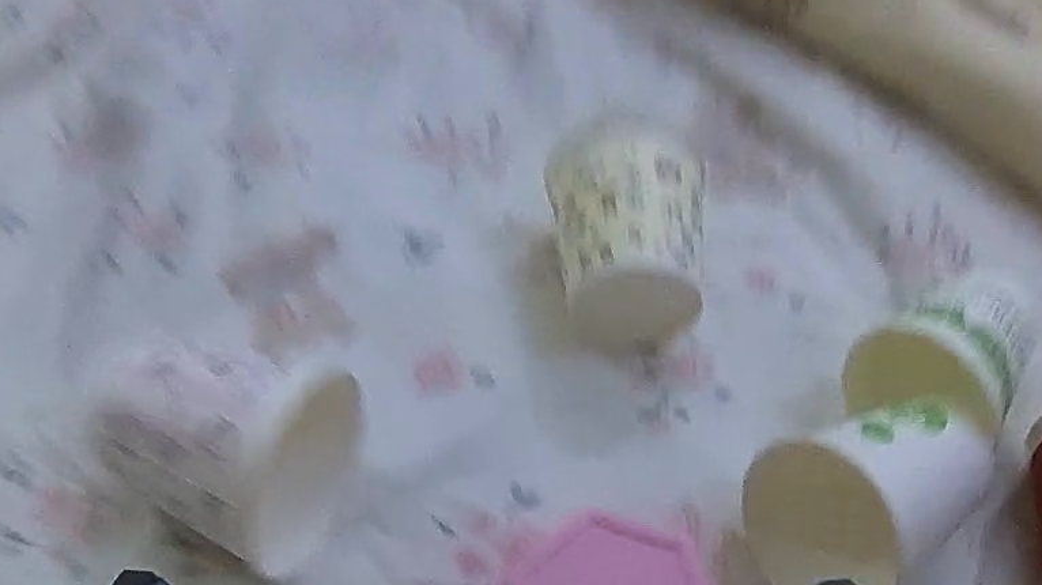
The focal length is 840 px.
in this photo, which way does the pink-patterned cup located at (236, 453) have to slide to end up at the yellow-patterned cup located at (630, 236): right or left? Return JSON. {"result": "right"}
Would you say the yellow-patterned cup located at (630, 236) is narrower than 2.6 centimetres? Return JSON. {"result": false}
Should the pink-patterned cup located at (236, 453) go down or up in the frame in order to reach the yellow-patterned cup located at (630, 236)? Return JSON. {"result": "up"}
